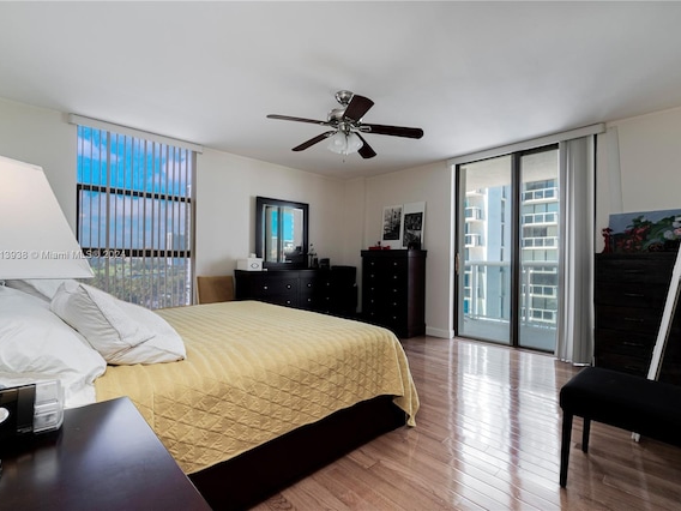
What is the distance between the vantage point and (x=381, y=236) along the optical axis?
5.44 metres

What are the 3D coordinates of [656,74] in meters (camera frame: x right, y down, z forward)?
(2.35, -1.34, 2.35)

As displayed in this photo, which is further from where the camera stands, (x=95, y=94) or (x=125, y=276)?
(x=125, y=276)

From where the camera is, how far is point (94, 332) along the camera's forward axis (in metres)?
1.38

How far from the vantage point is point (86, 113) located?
131 inches

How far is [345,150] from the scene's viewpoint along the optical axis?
2.85 meters

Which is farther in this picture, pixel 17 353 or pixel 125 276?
pixel 125 276

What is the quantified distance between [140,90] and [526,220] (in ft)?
13.9

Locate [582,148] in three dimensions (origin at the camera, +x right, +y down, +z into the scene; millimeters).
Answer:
(2570, -1138, 3399)

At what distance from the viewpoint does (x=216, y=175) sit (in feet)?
14.6

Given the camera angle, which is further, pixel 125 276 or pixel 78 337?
pixel 125 276

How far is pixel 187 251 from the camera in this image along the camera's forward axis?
14.0ft

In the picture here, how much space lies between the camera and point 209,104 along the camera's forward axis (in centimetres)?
308

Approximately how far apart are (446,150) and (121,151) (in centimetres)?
378

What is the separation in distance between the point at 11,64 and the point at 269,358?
2.88 metres

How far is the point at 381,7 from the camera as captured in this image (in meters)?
1.80

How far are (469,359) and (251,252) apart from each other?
319 cm

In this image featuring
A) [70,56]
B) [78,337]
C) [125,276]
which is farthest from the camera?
[125,276]

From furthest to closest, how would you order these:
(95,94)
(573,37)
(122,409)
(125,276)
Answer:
(125,276)
(95,94)
(573,37)
(122,409)

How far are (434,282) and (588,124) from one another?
2578 millimetres

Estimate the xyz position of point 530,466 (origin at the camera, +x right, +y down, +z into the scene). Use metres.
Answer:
(1.03, 1.14, 1.74)

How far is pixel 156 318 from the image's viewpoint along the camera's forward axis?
1.74 meters

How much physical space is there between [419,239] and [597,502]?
3722 millimetres
